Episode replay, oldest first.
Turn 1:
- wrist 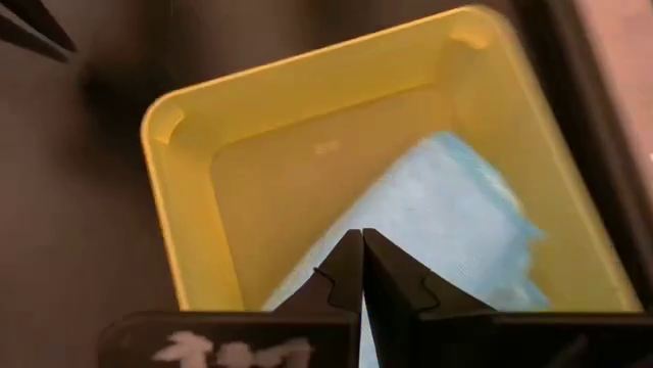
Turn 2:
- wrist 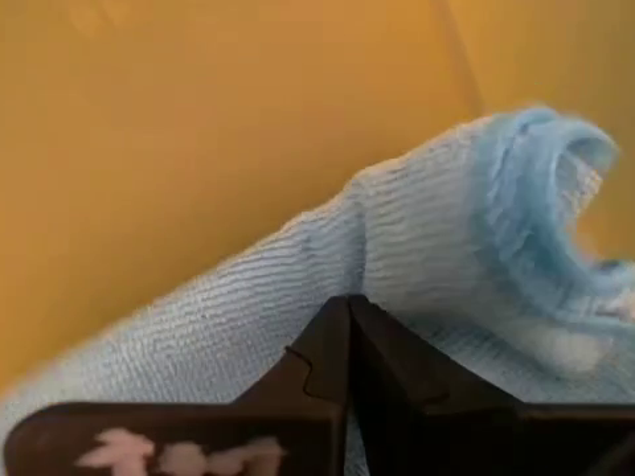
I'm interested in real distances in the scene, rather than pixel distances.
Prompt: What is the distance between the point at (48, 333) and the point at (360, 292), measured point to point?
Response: Roughly 8.7 cm

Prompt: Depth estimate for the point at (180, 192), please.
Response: Roughly 11.8 cm

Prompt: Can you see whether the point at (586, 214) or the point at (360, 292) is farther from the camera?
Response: The point at (586, 214)

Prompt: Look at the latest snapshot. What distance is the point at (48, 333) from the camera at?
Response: Roughly 11.6 cm

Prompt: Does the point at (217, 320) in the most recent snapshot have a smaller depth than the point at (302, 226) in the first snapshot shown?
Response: Yes

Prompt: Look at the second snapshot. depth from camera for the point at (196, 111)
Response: Roughly 11.8 cm

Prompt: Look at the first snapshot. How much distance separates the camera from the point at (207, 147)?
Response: Roughly 21.7 cm

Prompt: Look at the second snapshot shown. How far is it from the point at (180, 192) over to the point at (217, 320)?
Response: Roughly 3.9 cm

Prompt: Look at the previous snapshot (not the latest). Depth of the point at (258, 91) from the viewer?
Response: Roughly 18.3 cm

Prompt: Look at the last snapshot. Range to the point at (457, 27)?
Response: Roughly 12.5 cm

